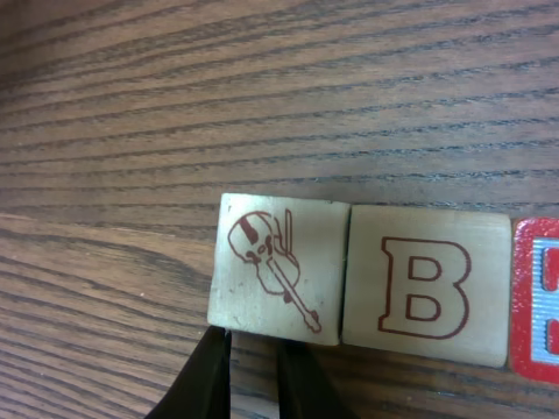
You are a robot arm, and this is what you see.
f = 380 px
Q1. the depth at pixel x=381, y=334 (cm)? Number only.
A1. 7.7

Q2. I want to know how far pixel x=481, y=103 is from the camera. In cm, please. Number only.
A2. 10.5

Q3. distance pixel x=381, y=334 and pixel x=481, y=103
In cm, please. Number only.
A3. 7.1

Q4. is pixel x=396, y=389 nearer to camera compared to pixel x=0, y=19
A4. Yes

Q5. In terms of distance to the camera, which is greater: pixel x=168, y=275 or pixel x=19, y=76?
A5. pixel x=19, y=76

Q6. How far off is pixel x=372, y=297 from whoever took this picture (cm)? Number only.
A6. 7.8

